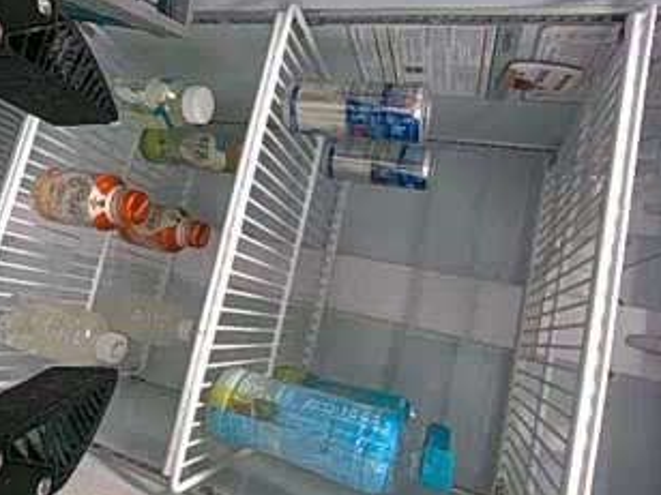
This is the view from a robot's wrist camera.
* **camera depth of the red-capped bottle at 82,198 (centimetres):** 51
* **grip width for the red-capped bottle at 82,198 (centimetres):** 6
